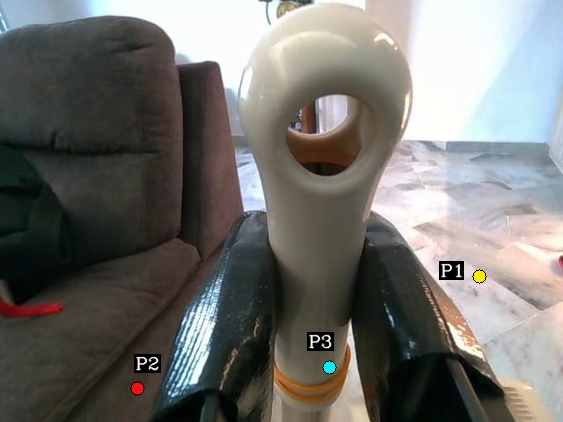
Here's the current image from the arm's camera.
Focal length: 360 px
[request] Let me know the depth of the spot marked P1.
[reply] About 1254 mm
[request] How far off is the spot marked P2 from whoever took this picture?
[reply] About 533 mm
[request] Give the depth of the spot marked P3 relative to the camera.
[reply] About 97 mm
